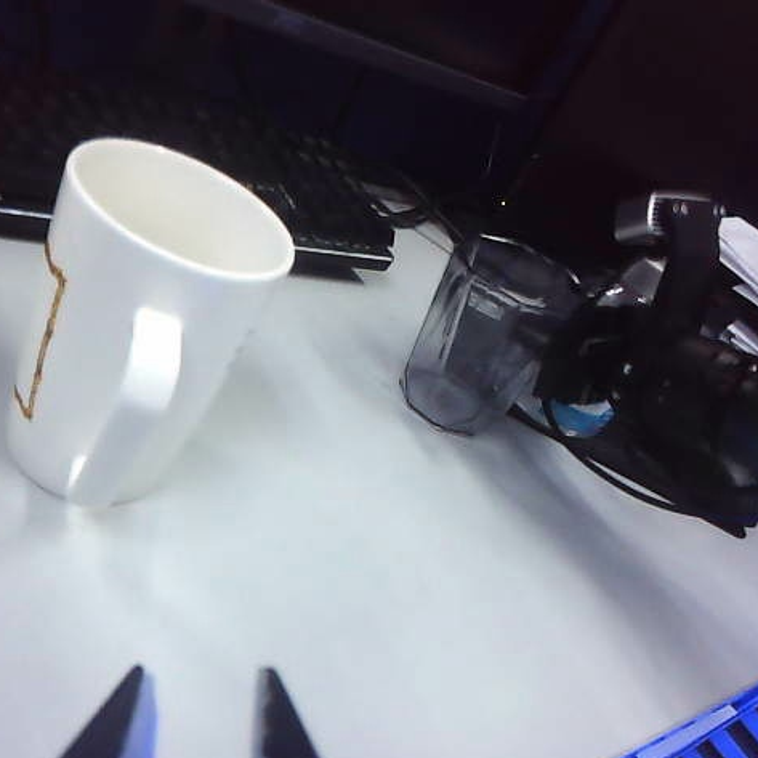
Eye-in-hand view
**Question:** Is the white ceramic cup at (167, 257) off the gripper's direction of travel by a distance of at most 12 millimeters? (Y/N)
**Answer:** N.

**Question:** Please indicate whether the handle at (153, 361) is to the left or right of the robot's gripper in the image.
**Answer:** Left.

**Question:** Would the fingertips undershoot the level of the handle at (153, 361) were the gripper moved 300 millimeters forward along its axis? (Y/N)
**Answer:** N.

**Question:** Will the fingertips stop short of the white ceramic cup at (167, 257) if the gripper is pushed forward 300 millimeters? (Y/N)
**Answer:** N.

